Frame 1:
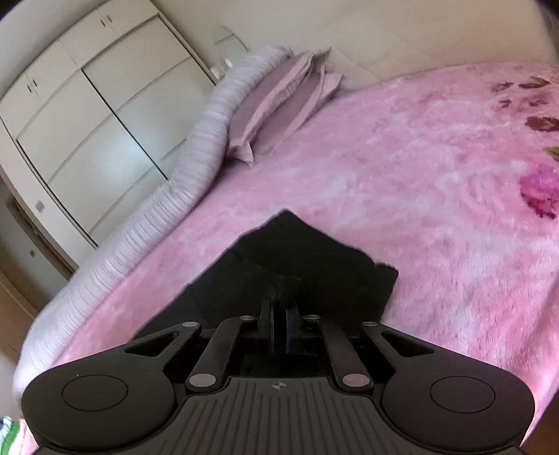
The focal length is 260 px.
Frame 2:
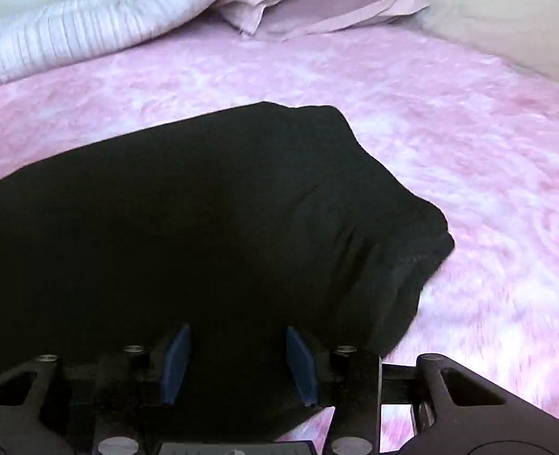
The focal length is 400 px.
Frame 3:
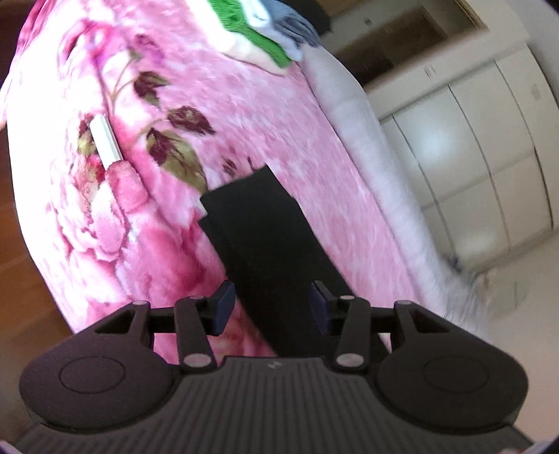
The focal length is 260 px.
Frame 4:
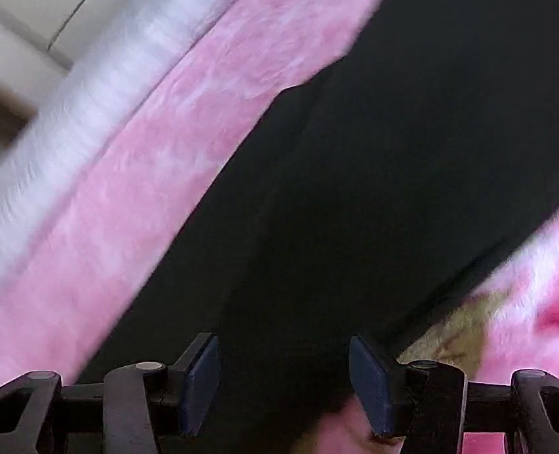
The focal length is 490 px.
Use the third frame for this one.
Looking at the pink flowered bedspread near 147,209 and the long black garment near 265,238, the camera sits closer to the pink flowered bedspread.
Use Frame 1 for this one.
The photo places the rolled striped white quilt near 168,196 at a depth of 76.6 cm.
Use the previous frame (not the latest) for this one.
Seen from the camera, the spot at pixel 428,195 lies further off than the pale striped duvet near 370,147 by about 121.9 cm.
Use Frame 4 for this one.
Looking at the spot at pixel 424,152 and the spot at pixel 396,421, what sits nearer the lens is the spot at pixel 396,421.
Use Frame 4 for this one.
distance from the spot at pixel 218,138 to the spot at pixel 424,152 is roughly 34.0 cm
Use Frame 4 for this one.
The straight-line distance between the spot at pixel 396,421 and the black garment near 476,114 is 18.0 cm.
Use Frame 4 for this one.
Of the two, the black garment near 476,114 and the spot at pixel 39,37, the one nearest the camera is the black garment near 476,114.
